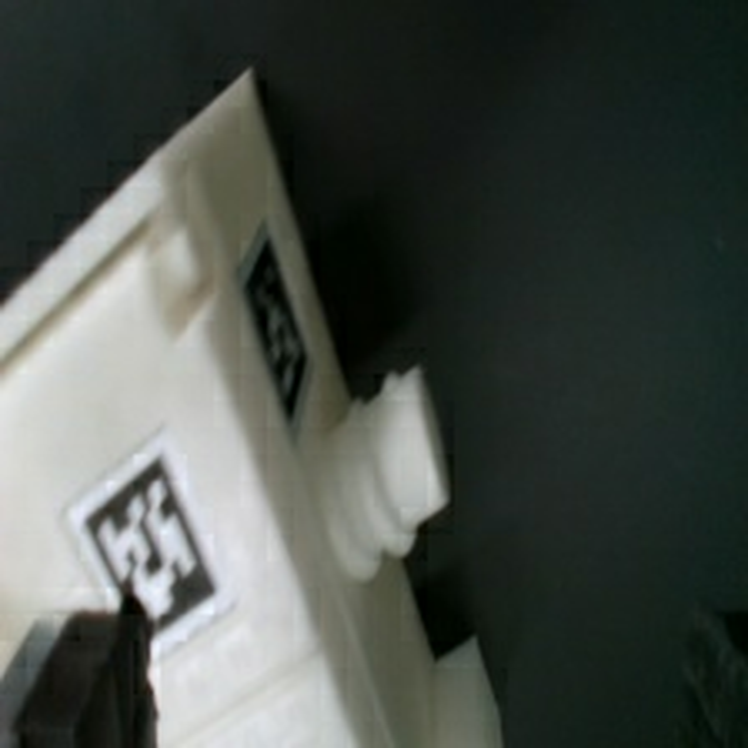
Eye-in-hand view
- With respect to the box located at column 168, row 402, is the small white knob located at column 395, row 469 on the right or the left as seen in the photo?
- Right.
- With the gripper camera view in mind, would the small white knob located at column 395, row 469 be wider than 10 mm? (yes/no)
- Yes.
